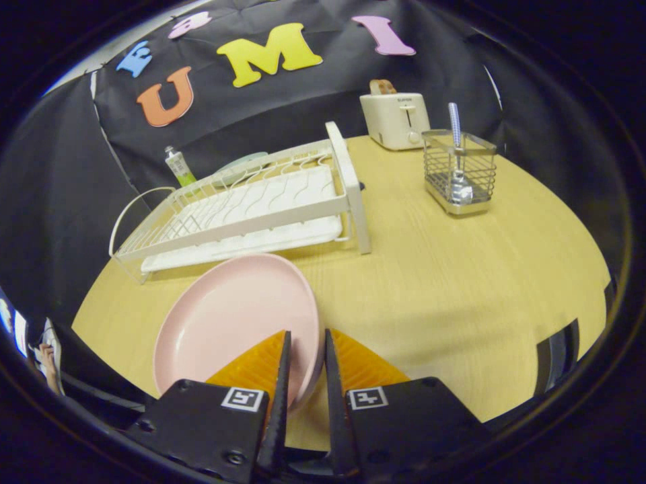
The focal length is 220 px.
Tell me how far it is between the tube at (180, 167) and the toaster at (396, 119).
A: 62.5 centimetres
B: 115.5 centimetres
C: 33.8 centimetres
A
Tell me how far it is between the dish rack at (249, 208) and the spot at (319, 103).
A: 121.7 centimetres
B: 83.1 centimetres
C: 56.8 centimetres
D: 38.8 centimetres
C
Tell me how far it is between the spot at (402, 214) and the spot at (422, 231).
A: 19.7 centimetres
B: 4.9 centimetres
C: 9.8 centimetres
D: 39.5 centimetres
B
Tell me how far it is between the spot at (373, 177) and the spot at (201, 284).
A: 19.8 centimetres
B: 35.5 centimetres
B
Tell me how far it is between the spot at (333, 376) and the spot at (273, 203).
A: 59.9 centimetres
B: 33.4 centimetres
B
